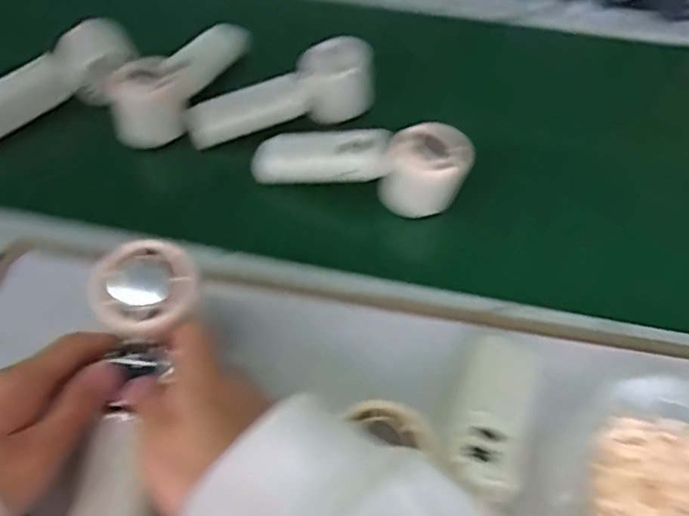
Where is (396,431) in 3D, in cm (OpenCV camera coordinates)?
(2.8, 9.2, 31.1)

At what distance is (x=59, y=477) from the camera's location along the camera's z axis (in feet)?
0.98

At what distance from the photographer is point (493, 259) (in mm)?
521

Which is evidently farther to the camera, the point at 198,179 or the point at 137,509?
the point at 198,179

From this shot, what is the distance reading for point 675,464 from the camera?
34.2 centimetres

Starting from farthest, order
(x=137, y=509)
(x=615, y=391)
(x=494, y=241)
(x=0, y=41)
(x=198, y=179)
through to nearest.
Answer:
(x=0, y=41)
(x=198, y=179)
(x=494, y=241)
(x=615, y=391)
(x=137, y=509)

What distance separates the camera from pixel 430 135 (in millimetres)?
451

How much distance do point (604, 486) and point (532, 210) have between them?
0.833 ft

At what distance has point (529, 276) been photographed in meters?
0.53

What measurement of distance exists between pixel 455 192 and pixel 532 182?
3.31 inches

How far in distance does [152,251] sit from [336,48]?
0.28m

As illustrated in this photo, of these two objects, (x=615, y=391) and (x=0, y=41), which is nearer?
(x=615, y=391)

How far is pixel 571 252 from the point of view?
1.721 ft

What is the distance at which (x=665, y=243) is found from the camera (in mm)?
512

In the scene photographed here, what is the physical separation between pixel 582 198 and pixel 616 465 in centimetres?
25.7

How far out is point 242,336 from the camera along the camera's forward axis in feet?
1.28

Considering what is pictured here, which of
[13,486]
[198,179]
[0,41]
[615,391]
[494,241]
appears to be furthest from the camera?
[0,41]

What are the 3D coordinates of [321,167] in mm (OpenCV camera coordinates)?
(-19, -73, 469)

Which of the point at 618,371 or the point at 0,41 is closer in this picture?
the point at 618,371

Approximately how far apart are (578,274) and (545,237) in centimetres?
4.6

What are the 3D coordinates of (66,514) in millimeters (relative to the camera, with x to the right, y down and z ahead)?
(-145, 134, 305)

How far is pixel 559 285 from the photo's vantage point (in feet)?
1.73

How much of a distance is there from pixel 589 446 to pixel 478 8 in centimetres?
54.0
